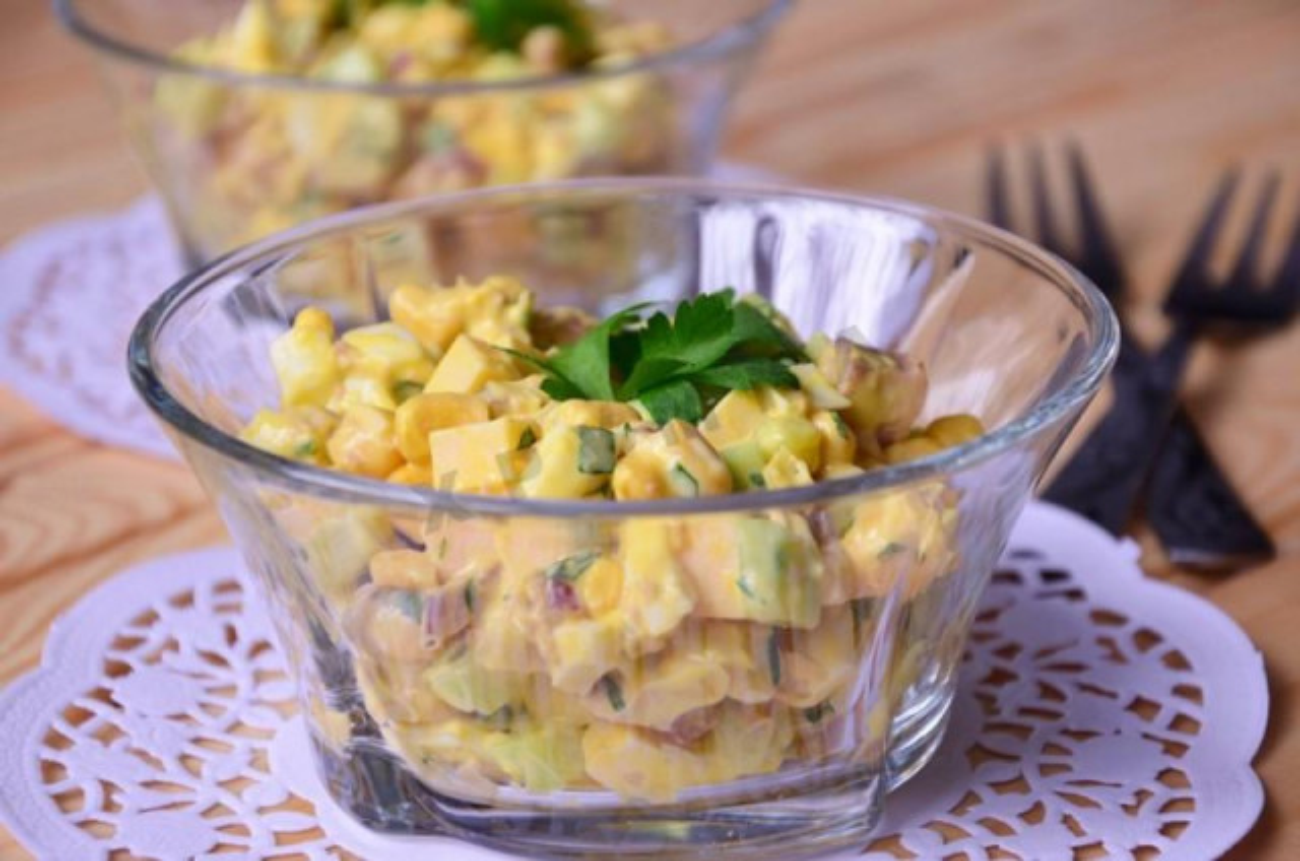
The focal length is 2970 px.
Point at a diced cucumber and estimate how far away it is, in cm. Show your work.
Position in the image: (776, 575)
Edges: (748, 518), (799, 626)
Span in pixels = sqrt((799 - 748)^2 + (626 - 518)^2) = 119 px
Real span: about 1.4 cm
Depth = focal length * real span / span in pixels = 2970 * 1.4 / 119 = 34.9 cm
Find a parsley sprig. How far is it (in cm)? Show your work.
Position in the image: (675, 356)
Edges: (516, 356), (797, 342)
Span in pixels = sqrt((797 - 516)^2 + (356 - 342)^2) = 281 px
Real span: about 3.8 cm
Depth = focal length * real span / span in pixels = 2970 * 3.8 / 281 = 40.2 cm
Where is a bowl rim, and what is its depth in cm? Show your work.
Position in the image: (622, 510)
Edges: (135, 372), (1118, 348)
Span in pixels = sqrt((1118 - 135)^2 + (372 - 348)^2) = 983 px
Real span: about 12.4 cm
Depth = focal length * real span / span in pixels = 2970 * 12.4 / 983 = 37.5 cm
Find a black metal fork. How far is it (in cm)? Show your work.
Position in the image: (1130, 388)
Edges: (1032, 149), (1199, 563)
Span in pixels = sqrt((1199 - 1032)^2 + (563 - 149)^2) = 446 px
Real span: about 7.4 cm
Depth = focal length * real span / span in pixels = 2970 * 7.4 / 446 = 49.3 cm
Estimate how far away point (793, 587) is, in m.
0.356
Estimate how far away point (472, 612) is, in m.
0.362
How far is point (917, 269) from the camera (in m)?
0.449
